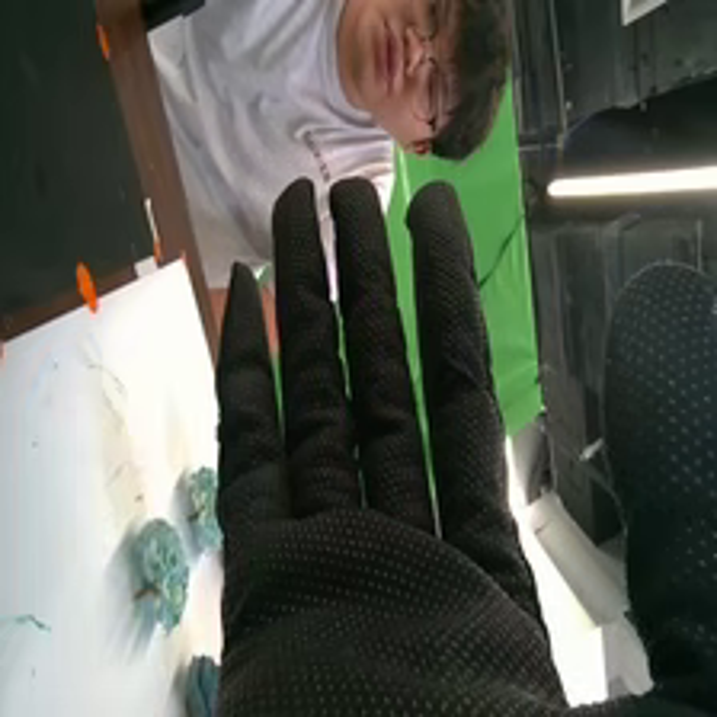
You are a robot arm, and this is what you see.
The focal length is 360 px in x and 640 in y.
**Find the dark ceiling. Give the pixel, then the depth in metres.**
(584, 56), 2.2 m

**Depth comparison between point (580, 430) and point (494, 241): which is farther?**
point (580, 430)

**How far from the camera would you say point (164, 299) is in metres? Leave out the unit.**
0.4

